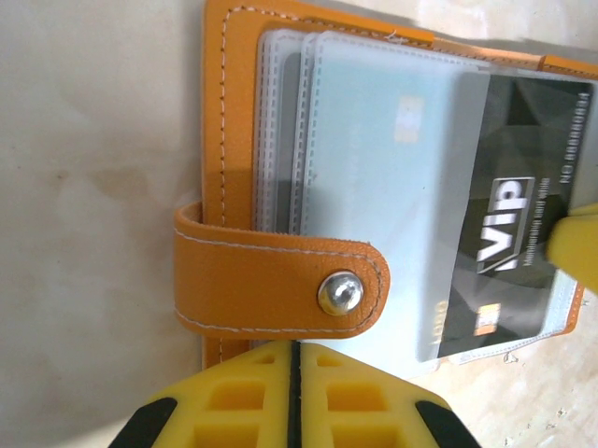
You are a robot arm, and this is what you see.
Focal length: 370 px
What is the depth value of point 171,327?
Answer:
about 8.6 centimetres
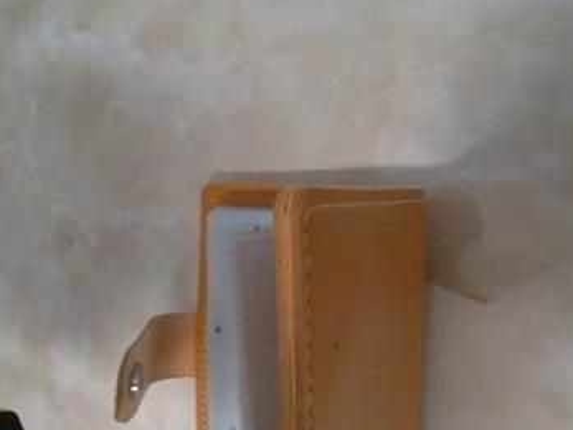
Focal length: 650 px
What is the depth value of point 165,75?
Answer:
about 22.1 centimetres
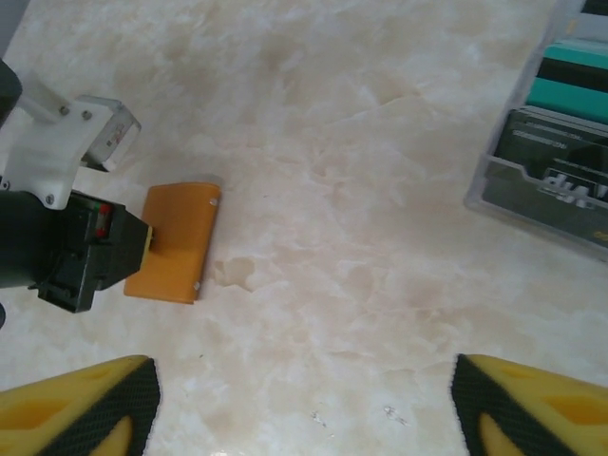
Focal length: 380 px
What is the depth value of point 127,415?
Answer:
about 8.1 centimetres
